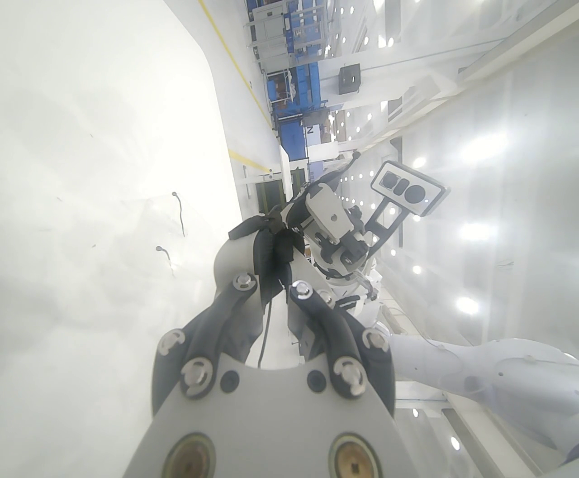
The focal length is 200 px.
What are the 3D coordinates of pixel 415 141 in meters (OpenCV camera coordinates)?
(3.402, -2.374, 5.026)

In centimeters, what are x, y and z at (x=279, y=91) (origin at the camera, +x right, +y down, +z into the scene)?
(2.3, -370.1, 511.7)

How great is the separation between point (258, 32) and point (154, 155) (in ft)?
18.325

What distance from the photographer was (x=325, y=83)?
5.000 metres

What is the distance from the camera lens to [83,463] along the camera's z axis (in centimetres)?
16.9

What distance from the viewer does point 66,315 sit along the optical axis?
16.9cm

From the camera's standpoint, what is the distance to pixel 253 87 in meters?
3.911

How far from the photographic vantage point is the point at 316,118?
544.9cm

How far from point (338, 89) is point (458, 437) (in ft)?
24.128

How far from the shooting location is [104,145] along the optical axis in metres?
0.219

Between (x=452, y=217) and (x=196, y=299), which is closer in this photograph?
(x=196, y=299)

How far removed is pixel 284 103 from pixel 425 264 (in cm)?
529.5

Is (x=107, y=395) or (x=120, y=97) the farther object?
(x=120, y=97)

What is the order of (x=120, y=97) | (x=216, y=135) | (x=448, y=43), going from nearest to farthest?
(x=120, y=97)
(x=216, y=135)
(x=448, y=43)

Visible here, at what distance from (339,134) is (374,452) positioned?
7.105 meters

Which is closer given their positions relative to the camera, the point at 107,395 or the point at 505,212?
the point at 107,395

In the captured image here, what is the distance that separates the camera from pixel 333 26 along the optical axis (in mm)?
4707

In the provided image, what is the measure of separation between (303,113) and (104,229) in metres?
6.091

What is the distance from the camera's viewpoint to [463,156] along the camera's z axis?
155.80 inches

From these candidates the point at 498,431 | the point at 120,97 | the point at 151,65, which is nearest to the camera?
the point at 120,97

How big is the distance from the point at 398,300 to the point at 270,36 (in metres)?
6.916

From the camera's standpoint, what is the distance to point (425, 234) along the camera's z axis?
4.768 meters

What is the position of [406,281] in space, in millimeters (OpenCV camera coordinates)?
(3382, 1169, 5312)
